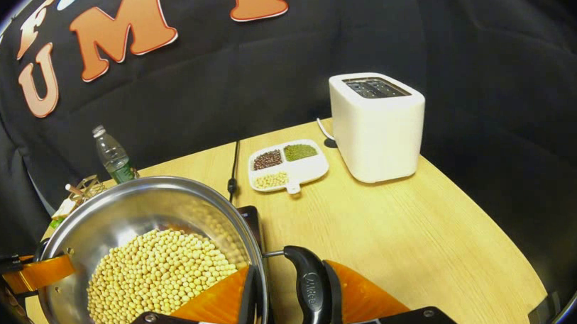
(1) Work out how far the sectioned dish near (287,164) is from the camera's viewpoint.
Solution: 465 millimetres.
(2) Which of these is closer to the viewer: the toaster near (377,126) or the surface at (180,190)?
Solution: Pretty sure it's the surface at (180,190).
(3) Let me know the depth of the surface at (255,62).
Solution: Looks like 589 millimetres.
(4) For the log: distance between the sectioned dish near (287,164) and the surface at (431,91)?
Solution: Around 607 millimetres.
